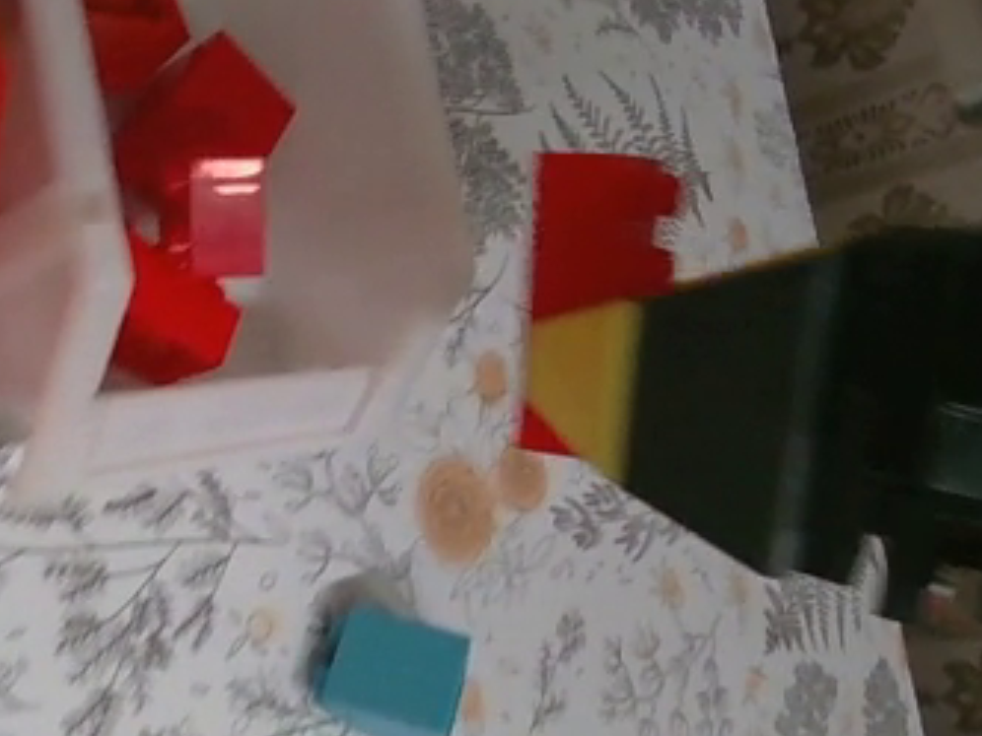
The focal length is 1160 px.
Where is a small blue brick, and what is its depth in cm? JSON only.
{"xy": [397, 669], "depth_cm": 34.8}
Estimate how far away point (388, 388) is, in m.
0.34
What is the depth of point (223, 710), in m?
0.33
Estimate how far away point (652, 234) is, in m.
0.24
